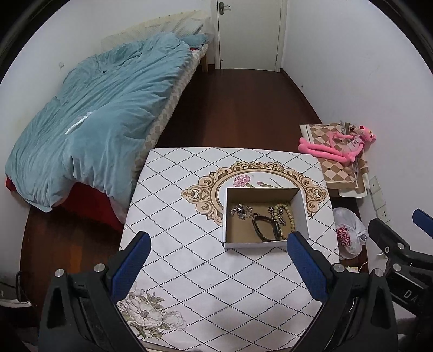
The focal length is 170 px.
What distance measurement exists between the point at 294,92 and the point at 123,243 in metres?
2.10

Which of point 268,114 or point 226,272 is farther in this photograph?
point 268,114

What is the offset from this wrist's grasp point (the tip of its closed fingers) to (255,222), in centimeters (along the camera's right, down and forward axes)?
(8.7, 5.5, 24.2)

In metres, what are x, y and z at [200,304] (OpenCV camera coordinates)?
(-0.038, 0.264, 0.293)

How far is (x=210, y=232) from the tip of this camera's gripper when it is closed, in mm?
266

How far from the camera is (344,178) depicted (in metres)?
0.69

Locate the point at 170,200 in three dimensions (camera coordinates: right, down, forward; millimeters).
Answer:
(-128, 45, 431)

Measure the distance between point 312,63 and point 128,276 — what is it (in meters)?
1.81

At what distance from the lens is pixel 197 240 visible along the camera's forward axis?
373 millimetres

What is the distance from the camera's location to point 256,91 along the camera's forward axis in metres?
1.57

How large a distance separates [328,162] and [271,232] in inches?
25.91

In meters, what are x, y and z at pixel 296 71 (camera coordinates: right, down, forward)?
(0.922, -1.309, 1.446)

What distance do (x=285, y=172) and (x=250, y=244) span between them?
0.851ft

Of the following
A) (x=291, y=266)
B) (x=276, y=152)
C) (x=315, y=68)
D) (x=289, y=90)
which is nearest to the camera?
(x=291, y=266)

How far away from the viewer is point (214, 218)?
0.40 metres

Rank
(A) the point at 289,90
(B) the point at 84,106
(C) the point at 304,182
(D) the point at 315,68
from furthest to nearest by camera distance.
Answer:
(A) the point at 289,90, (D) the point at 315,68, (B) the point at 84,106, (C) the point at 304,182

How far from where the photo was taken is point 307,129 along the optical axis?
35.81 inches

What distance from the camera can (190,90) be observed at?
1.61 metres

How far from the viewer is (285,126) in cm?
125.6

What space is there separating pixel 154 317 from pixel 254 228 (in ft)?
1.08

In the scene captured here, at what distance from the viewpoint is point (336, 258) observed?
0.32m

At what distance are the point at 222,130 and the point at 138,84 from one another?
2.480ft

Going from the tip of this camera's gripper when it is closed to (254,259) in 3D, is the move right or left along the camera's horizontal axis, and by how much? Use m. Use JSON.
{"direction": "right", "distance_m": 0.084}

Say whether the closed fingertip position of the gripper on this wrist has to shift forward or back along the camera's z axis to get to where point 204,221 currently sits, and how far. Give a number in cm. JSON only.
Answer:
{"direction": "forward", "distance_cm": 26.8}

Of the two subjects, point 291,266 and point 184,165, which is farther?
point 184,165

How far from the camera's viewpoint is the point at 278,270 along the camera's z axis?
32.6cm

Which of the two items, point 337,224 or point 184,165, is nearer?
point 184,165
